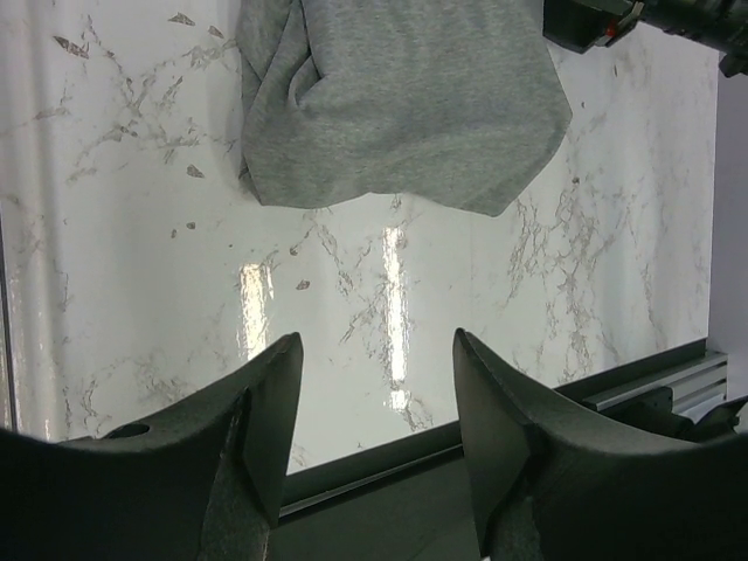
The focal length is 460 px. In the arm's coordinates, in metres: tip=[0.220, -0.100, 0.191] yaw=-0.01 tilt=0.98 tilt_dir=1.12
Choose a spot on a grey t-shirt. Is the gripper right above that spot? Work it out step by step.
Grey t-shirt: at (433, 99)
Going straight down, the gripper lands at: (230, 304)
Offset right in the picture ≈ 0.132 m
Offset up in the picture ≈ 0.145 m
Picture right, in the arm's axes = (cos(yaw), sin(yaw)) = (cos(-0.01), sin(-0.01)) = (1.000, -0.010)
Picture up, in the arm's axes = (-sin(yaw), cos(yaw)) = (0.010, 1.000)
Move = offset right * picture right + offset up * picture up = 0.132 * (1.000, -0.010) + 0.145 * (0.010, 1.000) = (0.133, 0.144) m
Goal = tip + move = (0.220, -0.100) + (0.133, 0.144) = (0.353, 0.044) m
Length of the move = sqrt(0.133^2 + 0.144^2) = 0.196 m
Lined up (within 0.02 m)? 0.196 >= 0.02, so no
